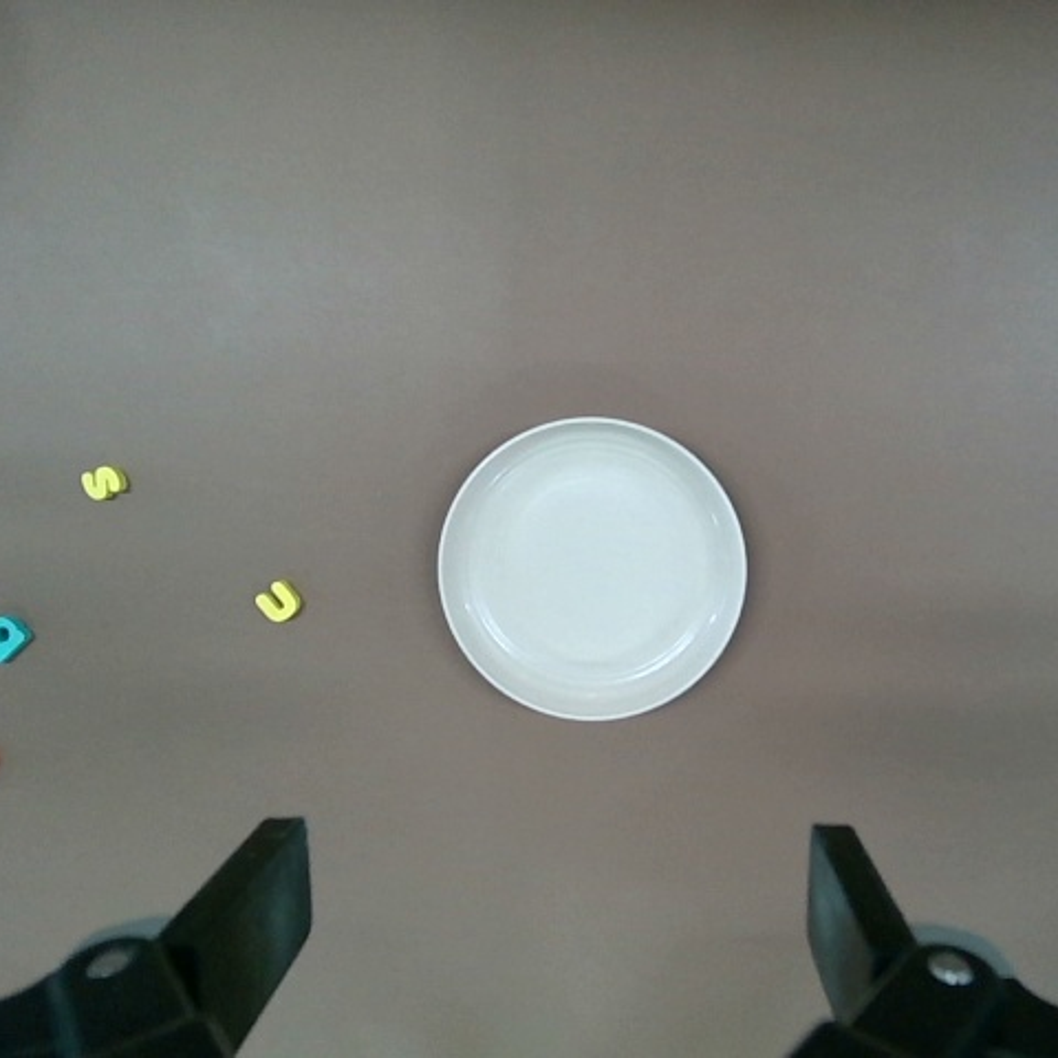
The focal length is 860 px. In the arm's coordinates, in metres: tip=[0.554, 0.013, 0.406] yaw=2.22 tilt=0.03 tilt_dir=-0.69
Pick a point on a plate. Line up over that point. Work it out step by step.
Plate: at (589, 571)
Going straight down, the gripper lands at: (618, 547)
Gap right in the image ~ -0.019 m
Gap up in the image ~ -0.017 m
Image right, in the arm's axes = (cos(yaw), sin(yaw)) = (cos(2.22), sin(2.22)) = (-0.605, 0.797)
Image up, in the arm's axes = (-sin(yaw), cos(yaw)) = (-0.797, -0.605)
Move = gap right * image right + gap up * image up = -0.019 * (-0.605, 0.797) + (-0.017) * (-0.797, -0.605) = (0.025, -0.005) m
Target = tip + move = (0.554, 0.013) + (0.025, -0.005) = (0.579, 0.008) m
Distance to move = sqrt(0.025**2 + (-0.005)**2) = 0.025 m
Lined up before the move (within 0.02 m)? 0.025 >= 0.02, so no
